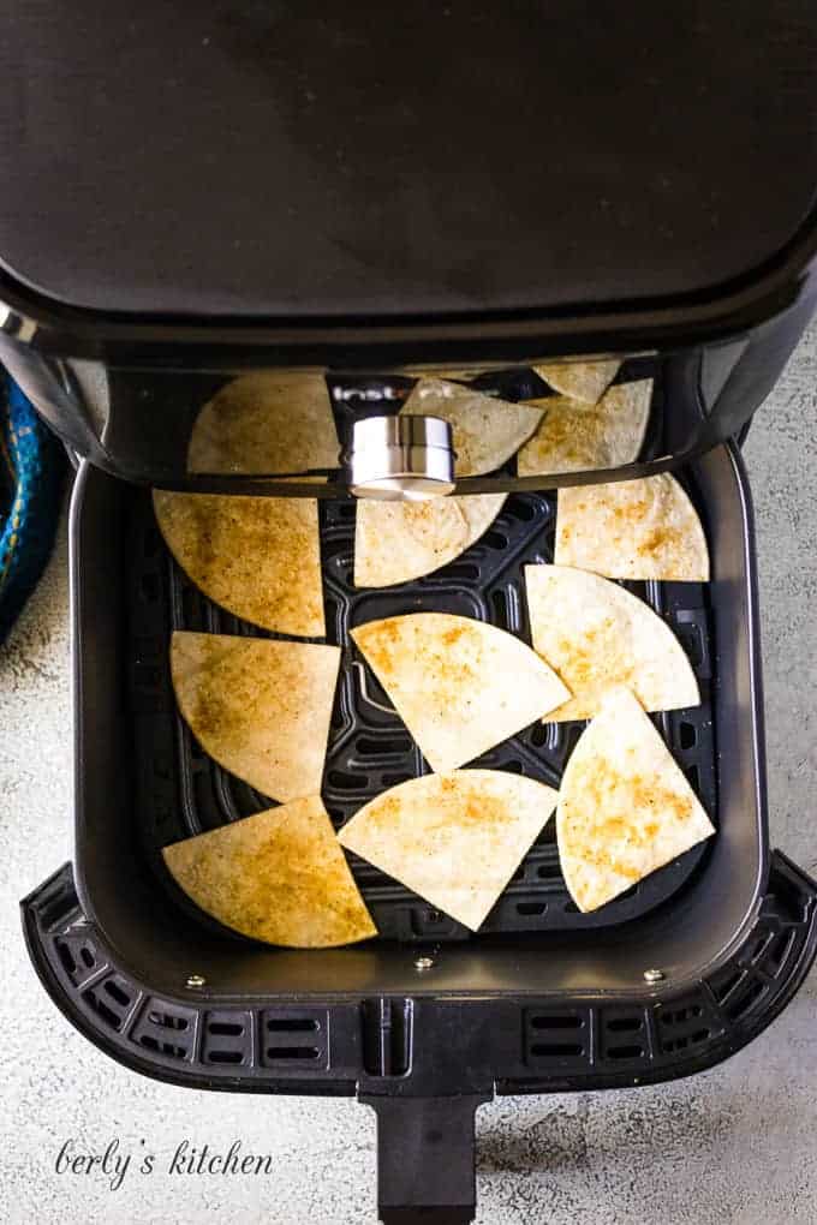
Side to side, the width of the tortilla chip at pixel (622, 805) is about 6 centimeters.
The camera is separated from the stainless steel knob at pixel (400, 458) by 61 centimeters.
The span of the basket grate from edge to edge is 24 centimeters.
Side to side, the width of the triangular tortilla piece at pixel (452, 836) is about 8 centimeters.
